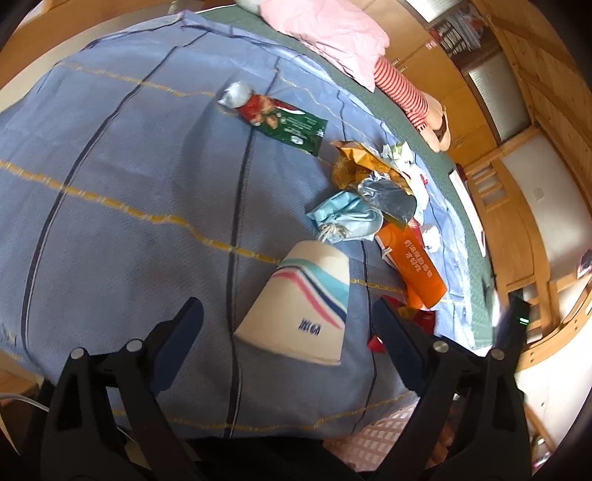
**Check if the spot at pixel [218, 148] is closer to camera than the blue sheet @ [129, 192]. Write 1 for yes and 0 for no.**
0

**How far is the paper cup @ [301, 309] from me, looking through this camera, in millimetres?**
Looks like 148 mm.

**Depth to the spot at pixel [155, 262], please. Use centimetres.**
Roughly 14.0 cm from the viewpoint.

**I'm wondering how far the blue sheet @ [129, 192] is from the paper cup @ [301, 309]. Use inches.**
I'd say 6.1 in.

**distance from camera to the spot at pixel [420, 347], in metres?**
That's 0.069 m.

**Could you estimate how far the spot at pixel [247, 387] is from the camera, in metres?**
It's 0.142 m away.

